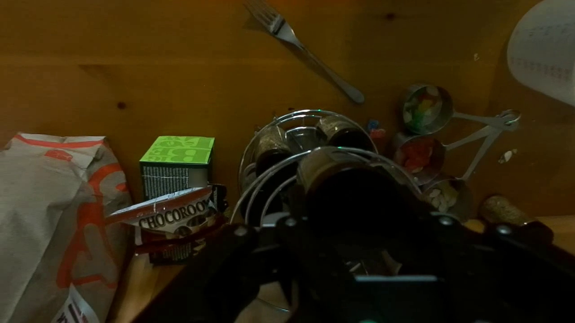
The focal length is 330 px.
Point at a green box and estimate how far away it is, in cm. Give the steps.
Location: (176, 159)
Endpoints: (140, 167), (210, 167)
Apparent size = 210 - 140 = 70 px
Real size ≈ 7.3 cm
Depth = focal length × real size / apparent size = 330 × 7.3 / 70 = 34.4 cm
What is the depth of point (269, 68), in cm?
39.6
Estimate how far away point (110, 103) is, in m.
0.40
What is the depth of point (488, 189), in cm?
49.1
